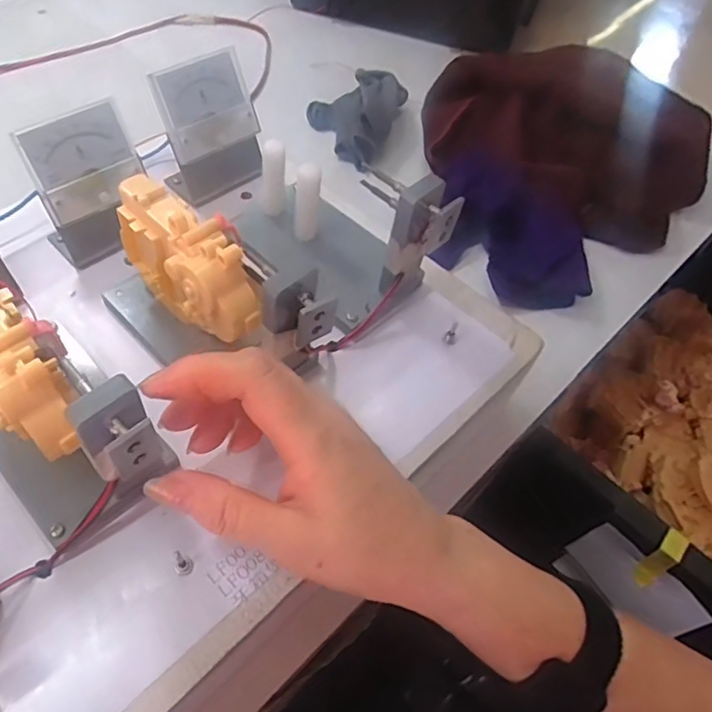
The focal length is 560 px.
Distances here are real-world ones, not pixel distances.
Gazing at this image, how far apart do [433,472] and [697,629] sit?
0.284m

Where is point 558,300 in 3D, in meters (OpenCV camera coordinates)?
(0.164, -0.044, 0.478)

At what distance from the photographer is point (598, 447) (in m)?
0.706

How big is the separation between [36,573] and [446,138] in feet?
1.671

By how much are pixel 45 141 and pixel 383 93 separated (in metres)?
0.338

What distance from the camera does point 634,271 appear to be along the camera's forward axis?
1.670 ft

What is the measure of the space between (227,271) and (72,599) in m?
0.165

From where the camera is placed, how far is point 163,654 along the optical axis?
0.752ft

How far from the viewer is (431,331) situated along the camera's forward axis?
353mm

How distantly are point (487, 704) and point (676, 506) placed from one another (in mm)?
446

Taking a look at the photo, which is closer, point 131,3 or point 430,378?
point 430,378

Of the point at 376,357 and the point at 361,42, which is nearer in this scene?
the point at 376,357

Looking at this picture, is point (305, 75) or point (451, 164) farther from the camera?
point (305, 75)

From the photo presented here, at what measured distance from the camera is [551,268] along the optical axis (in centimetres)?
48.5

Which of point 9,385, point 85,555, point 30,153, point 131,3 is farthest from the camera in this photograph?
point 131,3

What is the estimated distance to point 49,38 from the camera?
0.651 m

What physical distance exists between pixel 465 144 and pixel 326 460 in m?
0.433

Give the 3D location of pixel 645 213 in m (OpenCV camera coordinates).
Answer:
(0.254, -0.125, 0.530)

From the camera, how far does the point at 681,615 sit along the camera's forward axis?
460 millimetres

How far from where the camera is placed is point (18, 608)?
0.228m

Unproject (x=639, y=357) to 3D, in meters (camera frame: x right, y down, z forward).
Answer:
(0.384, 0.004, 0.809)

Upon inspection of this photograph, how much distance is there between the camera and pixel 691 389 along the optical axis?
77.4cm

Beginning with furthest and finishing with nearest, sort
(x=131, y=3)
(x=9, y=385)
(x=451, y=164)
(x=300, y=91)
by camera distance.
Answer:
1. (x=131, y=3)
2. (x=300, y=91)
3. (x=451, y=164)
4. (x=9, y=385)
